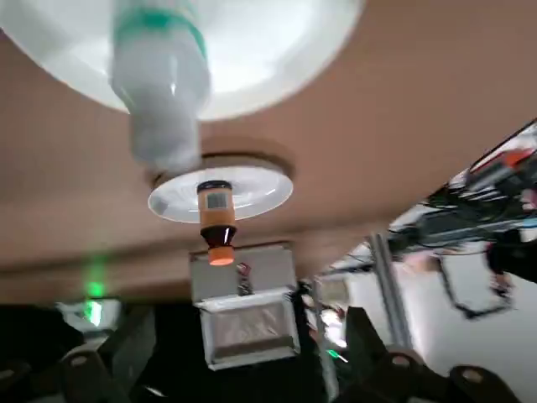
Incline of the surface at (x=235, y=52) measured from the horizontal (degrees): 8
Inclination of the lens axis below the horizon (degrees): 20
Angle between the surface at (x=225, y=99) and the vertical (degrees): 63
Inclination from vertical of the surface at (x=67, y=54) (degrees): 65
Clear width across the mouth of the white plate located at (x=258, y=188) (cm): 17.4
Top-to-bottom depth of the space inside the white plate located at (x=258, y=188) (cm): 1.5
